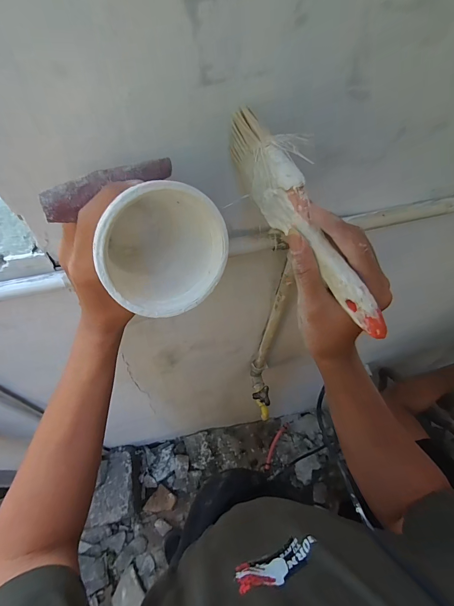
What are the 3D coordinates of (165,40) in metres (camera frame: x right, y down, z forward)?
(-0.043, -0.183, 0.217)

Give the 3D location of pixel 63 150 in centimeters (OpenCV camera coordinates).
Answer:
(-13.6, -12.7, 25.9)

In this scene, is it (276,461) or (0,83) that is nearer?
(0,83)

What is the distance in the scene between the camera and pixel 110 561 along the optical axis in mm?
1239

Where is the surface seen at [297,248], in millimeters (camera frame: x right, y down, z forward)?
(55, -42, 242)

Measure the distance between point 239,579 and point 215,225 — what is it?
1.008ft

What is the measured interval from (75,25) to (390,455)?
0.45 metres

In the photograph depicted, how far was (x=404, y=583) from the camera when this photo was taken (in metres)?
0.22

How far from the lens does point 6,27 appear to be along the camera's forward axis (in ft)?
0.63

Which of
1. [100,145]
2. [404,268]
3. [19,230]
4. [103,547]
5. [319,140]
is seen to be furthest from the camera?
[103,547]

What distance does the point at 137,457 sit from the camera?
134.1 centimetres

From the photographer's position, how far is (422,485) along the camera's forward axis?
1.094 ft

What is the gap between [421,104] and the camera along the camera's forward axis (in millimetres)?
315

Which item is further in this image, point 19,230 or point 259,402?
point 259,402

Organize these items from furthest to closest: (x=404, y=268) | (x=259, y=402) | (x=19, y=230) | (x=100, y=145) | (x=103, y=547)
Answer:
(x=103, y=547)
(x=404, y=268)
(x=259, y=402)
(x=19, y=230)
(x=100, y=145)

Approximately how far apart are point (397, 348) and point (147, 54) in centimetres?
141.9

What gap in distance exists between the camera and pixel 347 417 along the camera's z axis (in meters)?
0.32

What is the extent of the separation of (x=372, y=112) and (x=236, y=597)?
1.480ft

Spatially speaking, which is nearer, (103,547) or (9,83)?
(9,83)

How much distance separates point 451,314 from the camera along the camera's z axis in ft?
3.58

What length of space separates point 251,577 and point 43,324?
0.40 metres

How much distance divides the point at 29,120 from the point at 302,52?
0.22m

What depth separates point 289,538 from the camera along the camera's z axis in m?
0.31
